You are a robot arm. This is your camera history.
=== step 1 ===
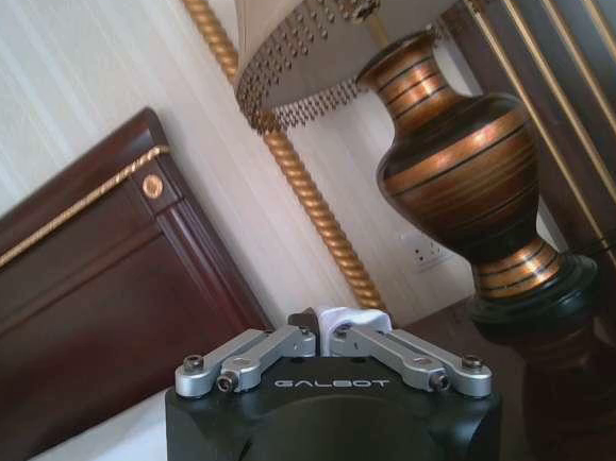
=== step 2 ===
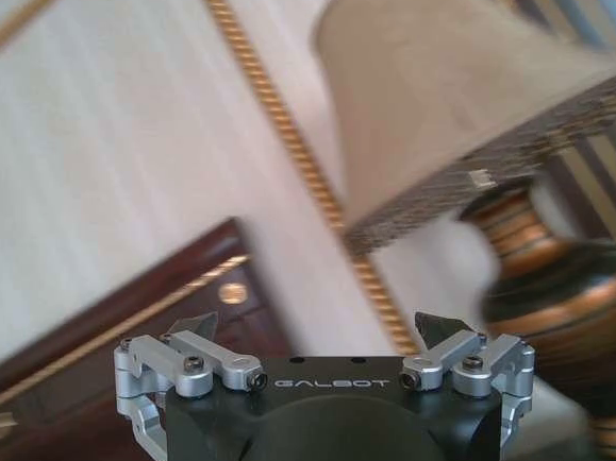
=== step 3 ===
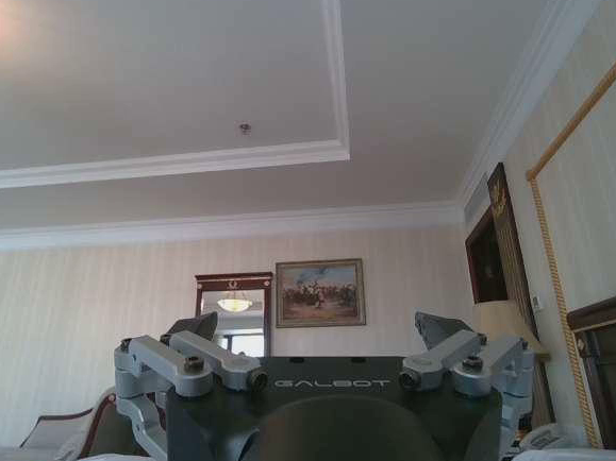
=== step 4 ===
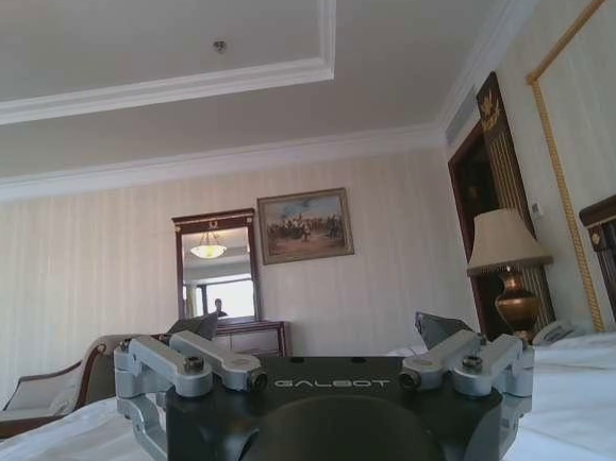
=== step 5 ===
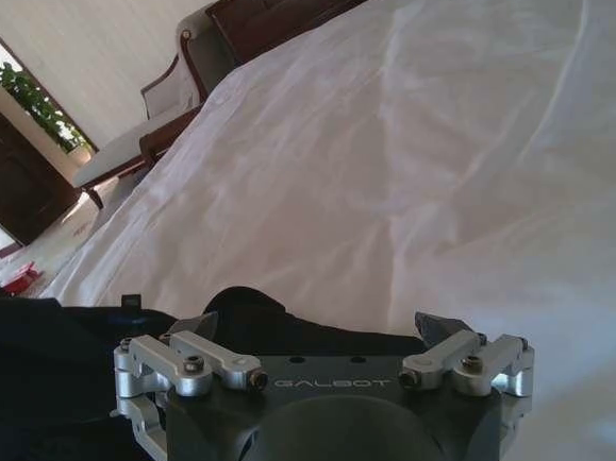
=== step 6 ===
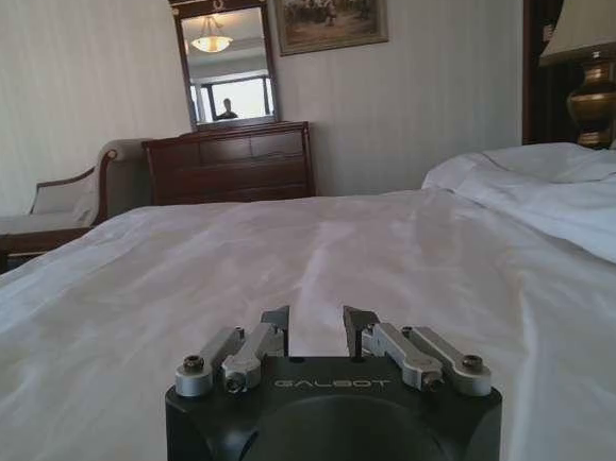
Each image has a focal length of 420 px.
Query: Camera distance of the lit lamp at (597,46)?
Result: 1685 mm
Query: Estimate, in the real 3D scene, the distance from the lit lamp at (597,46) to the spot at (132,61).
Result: 2952 mm
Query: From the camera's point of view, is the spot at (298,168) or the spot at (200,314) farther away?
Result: the spot at (298,168)
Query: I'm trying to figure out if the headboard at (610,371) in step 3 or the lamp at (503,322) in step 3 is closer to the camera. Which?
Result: the headboard
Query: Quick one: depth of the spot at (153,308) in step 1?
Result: 930 mm
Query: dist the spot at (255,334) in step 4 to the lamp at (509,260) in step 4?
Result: 1771 mm
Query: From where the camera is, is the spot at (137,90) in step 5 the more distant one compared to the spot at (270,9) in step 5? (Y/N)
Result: Y
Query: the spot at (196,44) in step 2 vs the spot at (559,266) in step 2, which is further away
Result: the spot at (196,44) in step 2
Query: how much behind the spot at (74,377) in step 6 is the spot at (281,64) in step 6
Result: 2672 mm
